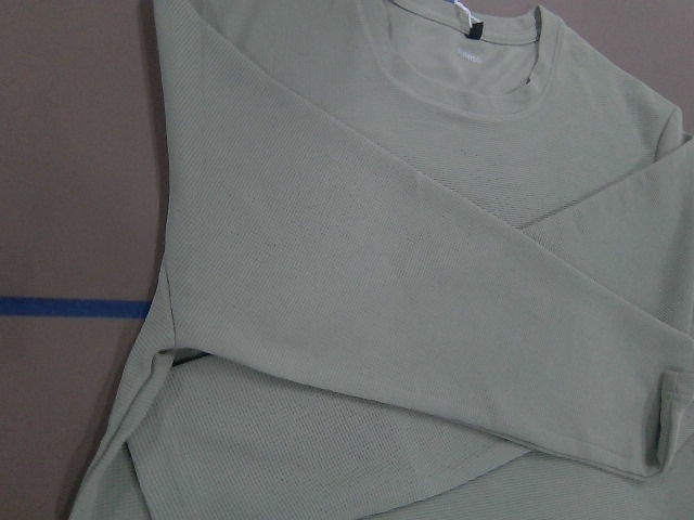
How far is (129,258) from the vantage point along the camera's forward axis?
28.5 centimetres

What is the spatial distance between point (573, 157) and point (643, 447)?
246mm

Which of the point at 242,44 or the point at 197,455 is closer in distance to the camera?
the point at 197,455

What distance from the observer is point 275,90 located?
339mm

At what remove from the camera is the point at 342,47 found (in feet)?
1.20

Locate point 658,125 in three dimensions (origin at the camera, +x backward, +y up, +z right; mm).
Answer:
(-496, 136, 307)

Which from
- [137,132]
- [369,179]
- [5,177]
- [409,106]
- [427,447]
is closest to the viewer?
[5,177]

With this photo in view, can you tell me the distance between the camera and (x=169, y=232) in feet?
0.97

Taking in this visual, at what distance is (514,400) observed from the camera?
361 mm

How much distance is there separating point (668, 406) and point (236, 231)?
0.37 m

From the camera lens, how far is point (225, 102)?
0.33 meters

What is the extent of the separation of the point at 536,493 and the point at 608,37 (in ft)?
1.40

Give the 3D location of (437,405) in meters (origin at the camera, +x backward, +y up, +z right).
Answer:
(-0.338, -0.096, 0.060)

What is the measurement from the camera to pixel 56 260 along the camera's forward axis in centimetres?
27.1

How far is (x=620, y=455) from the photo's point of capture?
38.9 centimetres

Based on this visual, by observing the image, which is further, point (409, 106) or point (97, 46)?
point (409, 106)

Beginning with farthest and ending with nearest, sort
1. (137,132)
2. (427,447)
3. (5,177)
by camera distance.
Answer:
(427,447), (137,132), (5,177)

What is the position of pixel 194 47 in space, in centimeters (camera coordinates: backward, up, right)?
(-32.4, 13.9, -9.8)

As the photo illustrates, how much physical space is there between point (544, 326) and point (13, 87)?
1.257ft

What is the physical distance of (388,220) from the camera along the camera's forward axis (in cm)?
35.4

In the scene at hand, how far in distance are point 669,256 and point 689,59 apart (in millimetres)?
240

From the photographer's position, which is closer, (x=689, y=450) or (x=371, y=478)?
(x=371, y=478)

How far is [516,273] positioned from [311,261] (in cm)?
16.5
